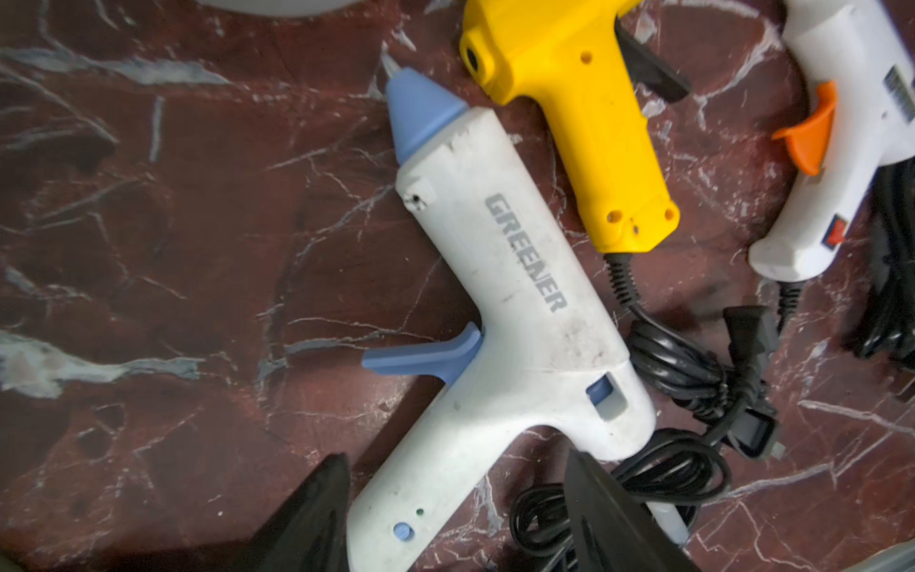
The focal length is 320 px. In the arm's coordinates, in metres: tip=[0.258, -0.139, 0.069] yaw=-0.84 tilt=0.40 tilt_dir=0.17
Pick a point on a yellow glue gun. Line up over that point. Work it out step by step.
Yellow glue gun: at (544, 50)
Going straight down, the gripper lands at: (437, 402)
Offset right in the picture ≈ 0.039 m
Offset up in the picture ≈ 0.125 m
Picture right, in the arm's axes = (cos(yaw), sin(yaw)) = (cos(-0.84), sin(-0.84)) = (0.667, -0.745)
Picture up, in the arm's axes = (-sin(yaw), cos(yaw)) = (0.745, 0.667)
Move = offset right × picture right + offset up × picture up = 0.039 × (0.667, -0.745) + 0.125 × (0.745, 0.667) = (0.119, 0.054) m
Target = tip + move = (0.258, -0.139) + (0.119, 0.054) = (0.377, -0.085) m
Distance to move = √(0.119² + 0.054²) = 0.131 m
Already lined up (within 0.02 m)? 0.131 ≥ 0.02, so no
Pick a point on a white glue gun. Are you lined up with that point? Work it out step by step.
White glue gun: at (544, 370)
Going straight down, the gripper lands at: (437, 402)
Offset right in the picture ≈ 0.039 m
Offset up in the picture ≈ 0.016 m
Picture right, in the arm's axes = (cos(yaw), sin(yaw)) = (cos(-0.84), sin(-0.84)) = (0.667, -0.745)
Picture up, in the arm's axes = (-sin(yaw), cos(yaw)) = (0.745, 0.667)
Move = offset right × picture right + offset up × picture up = 0.039 × (0.667, -0.745) + 0.016 × (0.745, 0.667) = (0.038, -0.018) m
Target = tip + move = (0.258, -0.139) + (0.038, -0.018) = (0.296, -0.157) m
Distance to move = √(0.038² + (-0.018)²) = 0.042 m
Lined up (within 0.02 m)? 0.042 ≥ 0.02, so no
